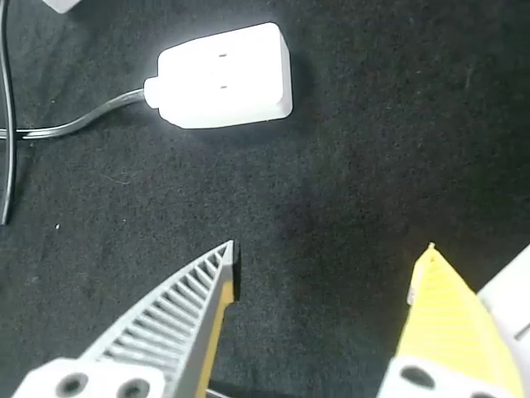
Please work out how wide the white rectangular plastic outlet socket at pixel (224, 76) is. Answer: 2.9 cm
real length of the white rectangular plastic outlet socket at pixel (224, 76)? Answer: 5.1 cm
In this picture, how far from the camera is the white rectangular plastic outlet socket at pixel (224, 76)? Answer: 11.7 cm
